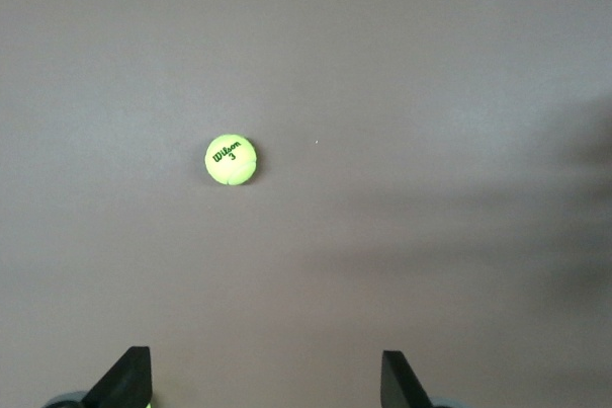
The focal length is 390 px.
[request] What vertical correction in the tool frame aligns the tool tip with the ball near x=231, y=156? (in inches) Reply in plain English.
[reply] According to the wrist camera, the ball near x=231, y=156 sits relative to the claw's center line at 4.7 inches up.
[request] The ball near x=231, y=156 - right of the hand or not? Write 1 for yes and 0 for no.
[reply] 0
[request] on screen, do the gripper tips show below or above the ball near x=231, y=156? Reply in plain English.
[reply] In the 2D image, the gripper tips are below the ball near x=231, y=156.
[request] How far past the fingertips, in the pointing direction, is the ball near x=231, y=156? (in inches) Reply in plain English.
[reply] Measured along the approach axis, the fingertips are short of the ball near x=231, y=156 by 14.1 inches.
